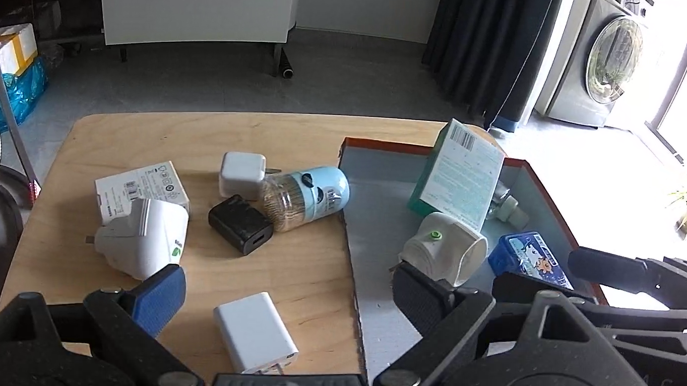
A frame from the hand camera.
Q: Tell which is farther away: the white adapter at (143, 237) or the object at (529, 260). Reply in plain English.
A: Seen from the camera, of the white adapter at (143, 237) and the object at (529, 260) the further one is the object at (529, 260).
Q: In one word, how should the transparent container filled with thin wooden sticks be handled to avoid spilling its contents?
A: Carefully
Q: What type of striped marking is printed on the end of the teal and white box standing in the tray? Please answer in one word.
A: Barcode
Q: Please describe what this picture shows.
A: The picture shows a wooden table holding several plug adapters, a container of toothpicks, small boxes and a shallow tray, with dark gripper jaws in the foreground and a front-loading machine in the background.
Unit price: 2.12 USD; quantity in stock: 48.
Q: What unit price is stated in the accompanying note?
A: The stated unit price is 2.12 USD.
